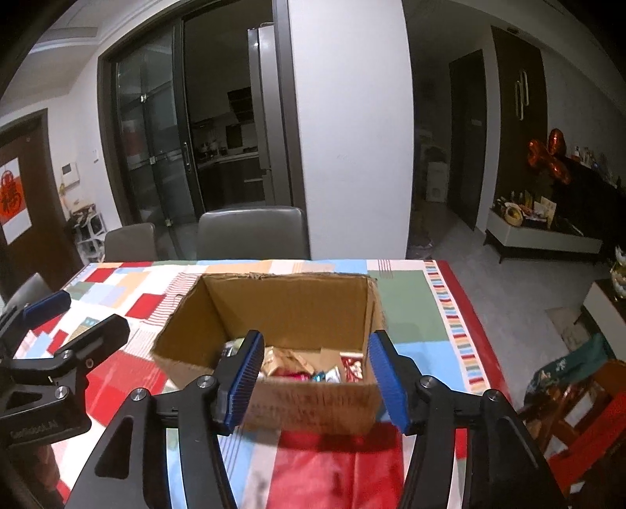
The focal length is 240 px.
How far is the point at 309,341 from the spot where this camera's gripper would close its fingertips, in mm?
241

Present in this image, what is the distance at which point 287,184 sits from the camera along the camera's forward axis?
136.8 centimetres

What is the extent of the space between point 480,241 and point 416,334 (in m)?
2.343

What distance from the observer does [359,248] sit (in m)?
1.450

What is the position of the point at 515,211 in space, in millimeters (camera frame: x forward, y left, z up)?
(1501, -1701, 502)

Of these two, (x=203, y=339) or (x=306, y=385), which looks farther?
(x=203, y=339)

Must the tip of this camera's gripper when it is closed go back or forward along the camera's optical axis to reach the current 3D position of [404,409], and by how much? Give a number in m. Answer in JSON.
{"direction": "back", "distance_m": 0.062}

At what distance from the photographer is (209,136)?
10.517ft

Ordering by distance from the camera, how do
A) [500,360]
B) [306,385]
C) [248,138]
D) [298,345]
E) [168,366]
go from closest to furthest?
[306,385], [168,366], [298,345], [500,360], [248,138]

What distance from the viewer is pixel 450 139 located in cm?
257.5

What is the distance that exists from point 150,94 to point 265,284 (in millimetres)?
1798

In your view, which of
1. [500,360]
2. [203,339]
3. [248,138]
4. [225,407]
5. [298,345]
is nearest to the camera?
[225,407]

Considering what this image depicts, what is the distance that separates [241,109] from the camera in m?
2.802

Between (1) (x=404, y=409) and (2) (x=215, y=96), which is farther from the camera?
(2) (x=215, y=96)

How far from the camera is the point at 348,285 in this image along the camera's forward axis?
0.295 meters

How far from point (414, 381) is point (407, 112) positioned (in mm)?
1294

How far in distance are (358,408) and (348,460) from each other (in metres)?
0.109

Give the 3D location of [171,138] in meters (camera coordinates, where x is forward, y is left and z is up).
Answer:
(1.237, 0.984, 0.885)

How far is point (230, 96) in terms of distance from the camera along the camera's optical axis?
8.646 feet

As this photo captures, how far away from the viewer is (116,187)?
135.8cm

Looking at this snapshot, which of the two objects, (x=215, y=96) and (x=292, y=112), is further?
(x=215, y=96)

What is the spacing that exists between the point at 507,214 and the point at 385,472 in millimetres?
2164

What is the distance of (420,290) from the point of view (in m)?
0.482

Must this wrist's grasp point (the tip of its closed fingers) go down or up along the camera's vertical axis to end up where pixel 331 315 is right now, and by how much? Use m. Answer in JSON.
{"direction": "down", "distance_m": 0.025}

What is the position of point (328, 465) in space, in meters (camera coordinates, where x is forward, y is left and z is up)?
(0.221, -0.015, -0.236)

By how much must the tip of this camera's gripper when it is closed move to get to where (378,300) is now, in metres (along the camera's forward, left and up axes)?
(0.118, -0.064, 0.004)

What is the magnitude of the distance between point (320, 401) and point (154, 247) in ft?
2.638
